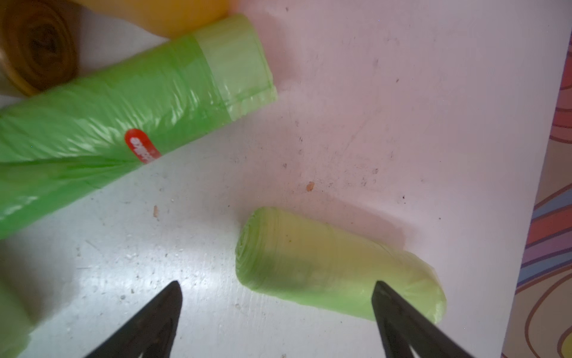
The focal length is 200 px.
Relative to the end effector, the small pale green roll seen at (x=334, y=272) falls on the right.
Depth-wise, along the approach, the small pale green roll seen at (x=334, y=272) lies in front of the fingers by 2.6 cm.
